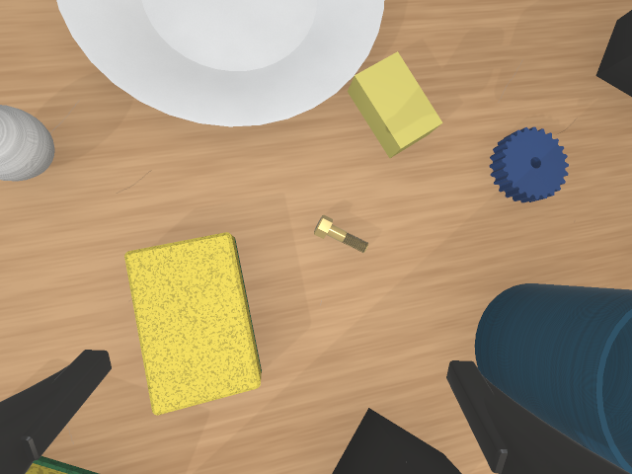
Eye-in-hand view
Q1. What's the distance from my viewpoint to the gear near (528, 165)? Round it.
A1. 23 cm

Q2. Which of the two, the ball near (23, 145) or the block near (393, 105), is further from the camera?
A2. The block

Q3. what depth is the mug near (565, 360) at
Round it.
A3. 16 cm

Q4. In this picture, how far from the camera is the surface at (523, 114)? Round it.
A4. 25 cm

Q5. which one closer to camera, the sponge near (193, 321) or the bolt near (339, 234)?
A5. The sponge

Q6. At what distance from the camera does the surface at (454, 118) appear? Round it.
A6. 24 cm

